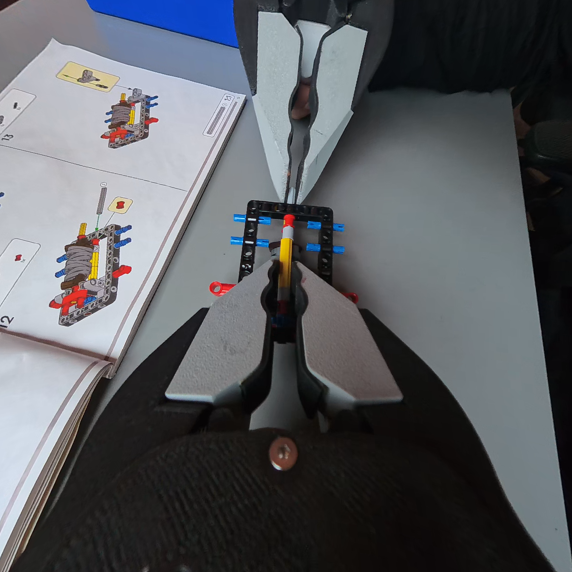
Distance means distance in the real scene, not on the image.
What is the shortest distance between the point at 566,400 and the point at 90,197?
36.9 centimetres

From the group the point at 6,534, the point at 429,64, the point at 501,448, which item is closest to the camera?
the point at 6,534

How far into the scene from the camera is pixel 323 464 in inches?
1.90

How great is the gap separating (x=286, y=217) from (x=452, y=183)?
0.18 m

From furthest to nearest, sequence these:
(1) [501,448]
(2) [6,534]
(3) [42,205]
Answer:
(3) [42,205]
(1) [501,448]
(2) [6,534]

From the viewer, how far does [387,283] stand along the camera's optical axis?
0.18m

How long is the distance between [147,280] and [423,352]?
7.55 inches

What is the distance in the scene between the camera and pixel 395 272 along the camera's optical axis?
0.608 ft

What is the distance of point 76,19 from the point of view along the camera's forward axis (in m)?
0.27

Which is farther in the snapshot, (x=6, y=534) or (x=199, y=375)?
(x=6, y=534)

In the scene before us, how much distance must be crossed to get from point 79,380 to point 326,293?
0.13 meters

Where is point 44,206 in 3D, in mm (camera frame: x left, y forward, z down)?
(172, 172, -56)

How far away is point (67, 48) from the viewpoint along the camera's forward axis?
0.23 m

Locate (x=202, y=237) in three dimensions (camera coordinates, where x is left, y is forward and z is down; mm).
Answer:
(64, 182, -37)

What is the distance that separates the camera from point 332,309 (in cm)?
9.5

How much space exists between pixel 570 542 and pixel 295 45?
318 mm

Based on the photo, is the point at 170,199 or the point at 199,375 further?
the point at 170,199

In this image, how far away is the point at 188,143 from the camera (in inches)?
8.23

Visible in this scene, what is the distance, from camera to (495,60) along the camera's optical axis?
251 millimetres

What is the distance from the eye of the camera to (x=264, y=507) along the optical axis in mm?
43

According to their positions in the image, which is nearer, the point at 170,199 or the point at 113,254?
the point at 113,254

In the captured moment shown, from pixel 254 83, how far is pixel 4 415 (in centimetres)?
21.5

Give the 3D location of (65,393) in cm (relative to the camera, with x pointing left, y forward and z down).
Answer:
(10.9, 11.9, 5.4)
